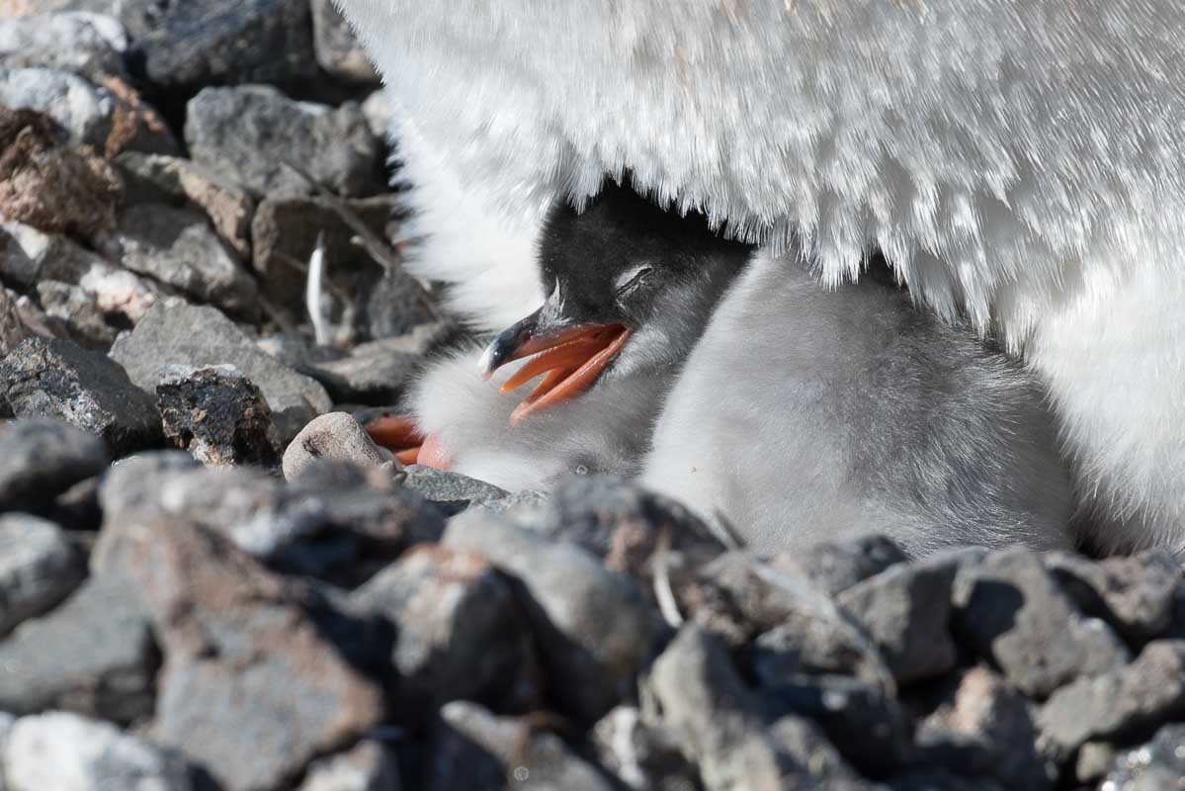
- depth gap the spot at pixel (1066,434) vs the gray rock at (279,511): 180 millimeters
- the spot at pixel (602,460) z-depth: 688 millimeters
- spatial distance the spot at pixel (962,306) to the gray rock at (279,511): 249 millimeters
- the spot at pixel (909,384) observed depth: 634 millimeters
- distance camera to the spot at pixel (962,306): 645 millimeters
